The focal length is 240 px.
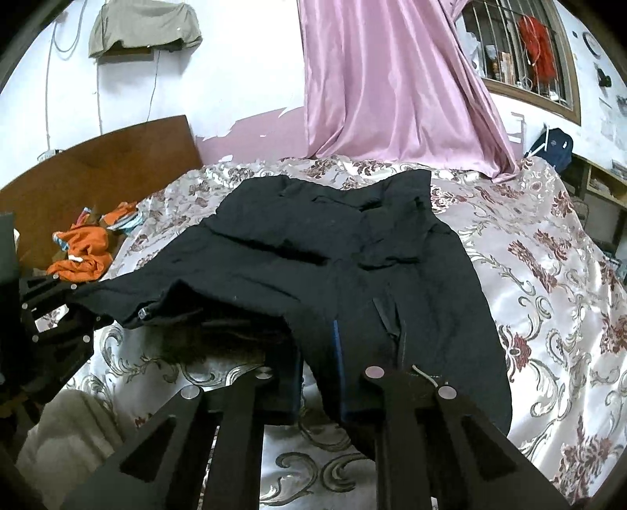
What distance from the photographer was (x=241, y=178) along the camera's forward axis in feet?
3.656

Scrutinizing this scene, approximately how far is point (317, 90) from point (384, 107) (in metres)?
0.342

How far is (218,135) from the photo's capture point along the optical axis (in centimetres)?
139.7

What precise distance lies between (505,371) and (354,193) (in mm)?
479

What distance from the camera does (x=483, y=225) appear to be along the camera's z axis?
368mm

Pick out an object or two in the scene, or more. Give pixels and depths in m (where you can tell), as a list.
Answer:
- jacket (314, 243): 0.387 m
- wooden headboard (98, 165)
- pink curtain (392, 79): 0.894 m
- white cloth (67, 432)
- dark backpack (553, 145)

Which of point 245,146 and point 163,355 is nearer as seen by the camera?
point 163,355

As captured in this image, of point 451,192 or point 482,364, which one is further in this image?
point 451,192

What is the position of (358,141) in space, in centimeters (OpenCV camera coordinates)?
(22.2, -64.7, 112.8)

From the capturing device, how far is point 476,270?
10.90 inches

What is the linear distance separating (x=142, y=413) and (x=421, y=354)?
0.327 metres

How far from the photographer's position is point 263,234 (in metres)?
0.417

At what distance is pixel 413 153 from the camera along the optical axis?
41.36 inches

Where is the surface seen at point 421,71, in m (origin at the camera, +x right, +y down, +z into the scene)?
(0.482, -0.886, 0.759)

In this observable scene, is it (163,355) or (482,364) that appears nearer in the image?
(482,364)

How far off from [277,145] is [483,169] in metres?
1.146

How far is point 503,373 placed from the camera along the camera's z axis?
154mm

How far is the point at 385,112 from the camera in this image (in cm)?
101.6
